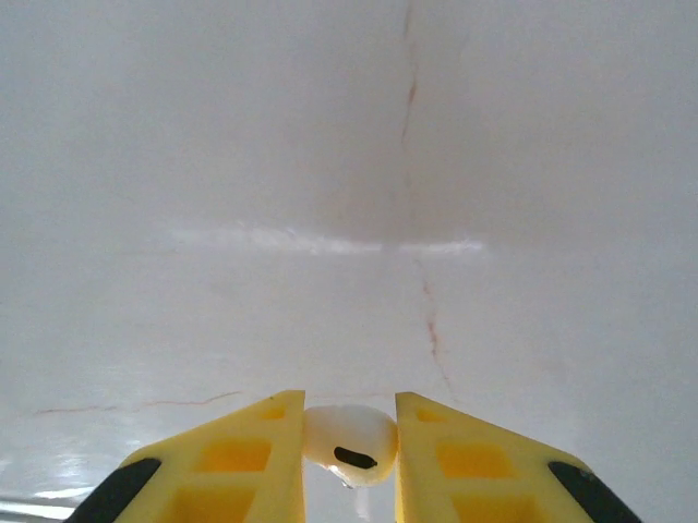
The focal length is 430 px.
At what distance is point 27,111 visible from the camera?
0.389ft

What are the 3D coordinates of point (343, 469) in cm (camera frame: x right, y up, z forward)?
(-0.1, -4.2, 8.5)

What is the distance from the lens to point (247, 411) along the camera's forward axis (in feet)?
0.263

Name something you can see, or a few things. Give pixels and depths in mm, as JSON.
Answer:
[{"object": "white earbud", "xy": [346, 434], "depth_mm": 84}]

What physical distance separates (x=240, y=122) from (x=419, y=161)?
0.160 feet

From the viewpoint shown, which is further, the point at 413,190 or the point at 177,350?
the point at 177,350

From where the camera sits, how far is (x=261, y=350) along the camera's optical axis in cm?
15.2

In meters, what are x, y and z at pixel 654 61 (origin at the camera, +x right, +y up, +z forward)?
(0.071, 0.046, 0.097)

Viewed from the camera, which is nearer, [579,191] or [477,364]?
[579,191]

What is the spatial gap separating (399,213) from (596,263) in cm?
5.9

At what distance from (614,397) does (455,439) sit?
0.108m

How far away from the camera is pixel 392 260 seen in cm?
12.9

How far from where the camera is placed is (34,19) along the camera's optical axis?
0.351 feet

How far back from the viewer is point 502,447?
0.223ft

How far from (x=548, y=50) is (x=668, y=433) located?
0.458 feet

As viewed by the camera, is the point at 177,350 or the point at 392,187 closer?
the point at 392,187

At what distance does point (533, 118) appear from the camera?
10.6 cm

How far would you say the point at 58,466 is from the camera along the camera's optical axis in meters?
0.200
